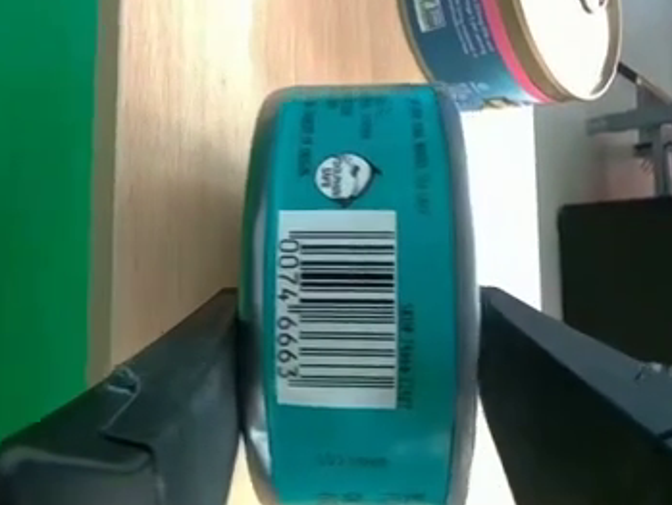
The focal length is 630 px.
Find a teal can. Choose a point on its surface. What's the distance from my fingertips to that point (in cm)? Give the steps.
Where the fingertips would meet: pixel (374, 320), depth ≈ 10.9 cm
Teal can: pixel (357, 315), depth ≈ 9.1 cm
Forward = object depth - fingertip depth = 9.1 - 10.9 = -1.8 cm
Right of the fingertips ≈ -0.4 cm
Down from the fingertips ≈ -0.4 cm
Straight-line distance = √(forward² + right² + down²) = √((-1.8)² + (-0.4)² + (-0.4)²) = 1.9 cm
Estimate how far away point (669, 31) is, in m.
3.63
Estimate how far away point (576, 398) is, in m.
0.07
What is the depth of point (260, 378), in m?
0.09
